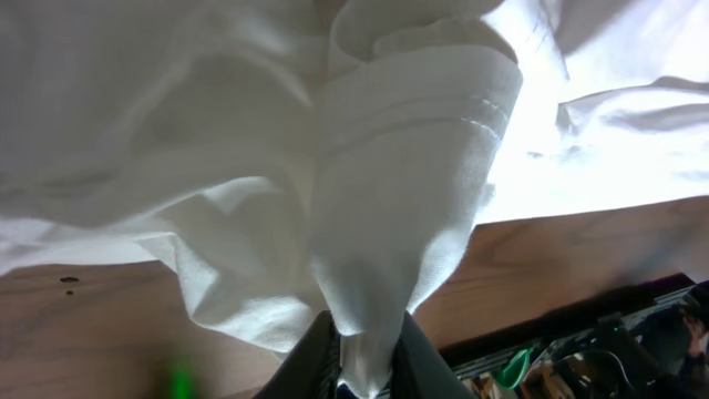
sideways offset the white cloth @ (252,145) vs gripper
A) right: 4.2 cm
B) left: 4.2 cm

B

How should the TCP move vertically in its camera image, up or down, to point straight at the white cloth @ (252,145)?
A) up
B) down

A

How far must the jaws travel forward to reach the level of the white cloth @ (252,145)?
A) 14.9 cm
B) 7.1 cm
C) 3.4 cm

B

